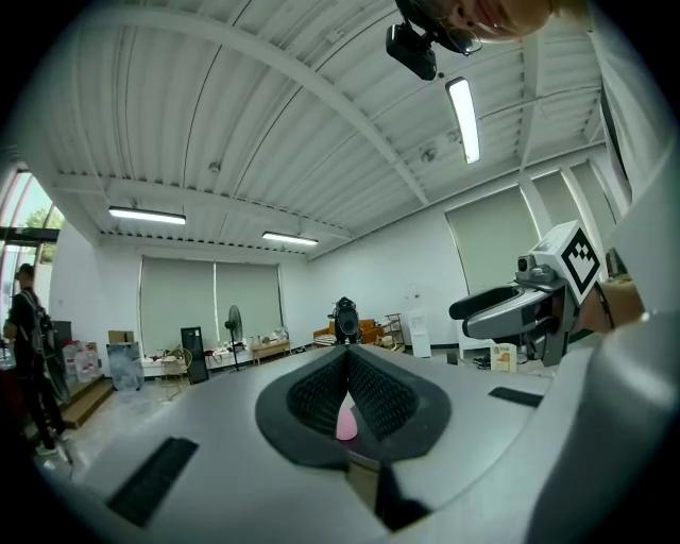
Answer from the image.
Pixel column 390, row 153 has a depth from the camera of 1.51 m.
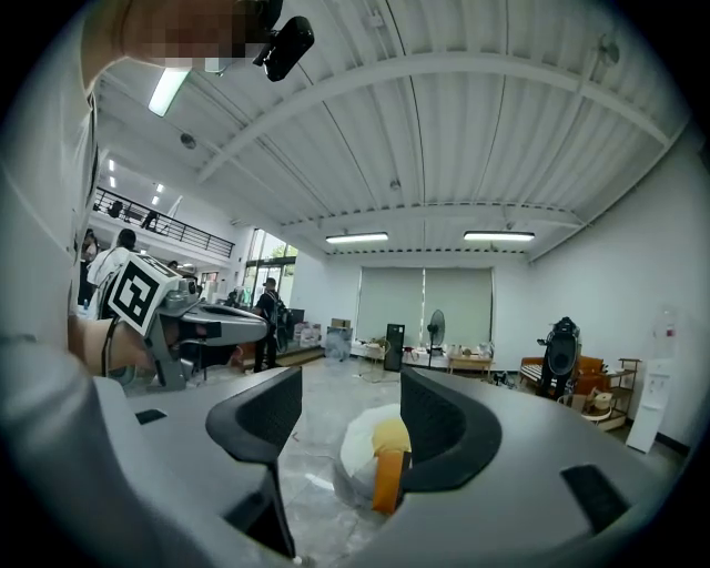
Pixel column 233, row 224 has a depth from the camera of 7.00 m.
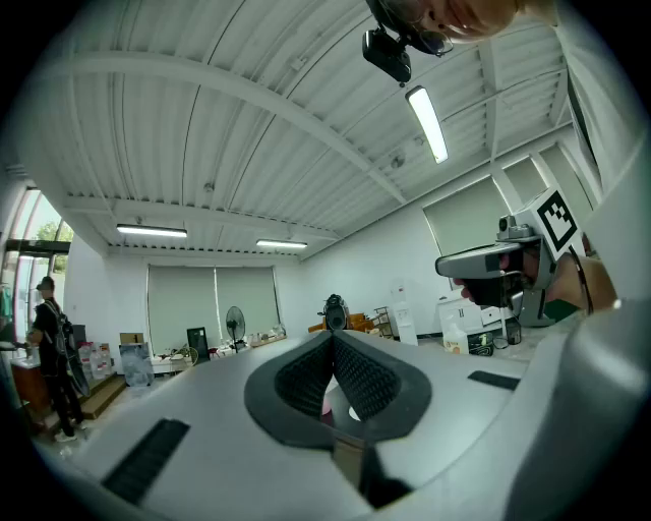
Pixel column 453, row 183 has a depth from the camera of 2.35 m.
